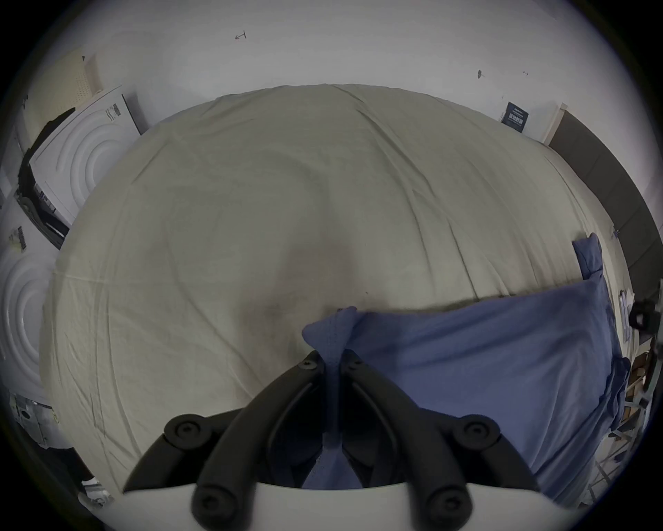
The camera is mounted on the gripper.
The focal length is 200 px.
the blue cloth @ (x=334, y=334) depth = 11 cm
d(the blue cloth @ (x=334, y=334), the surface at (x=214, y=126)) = 45 cm
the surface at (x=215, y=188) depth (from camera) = 18 cm
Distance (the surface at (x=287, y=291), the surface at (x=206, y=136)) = 35 cm
